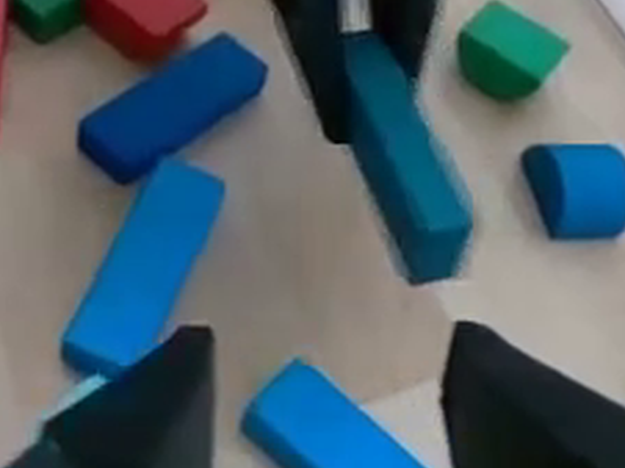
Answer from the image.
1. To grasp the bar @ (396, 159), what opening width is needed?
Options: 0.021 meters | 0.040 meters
0.021 meters
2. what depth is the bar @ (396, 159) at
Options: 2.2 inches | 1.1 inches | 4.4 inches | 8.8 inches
8.8 inches
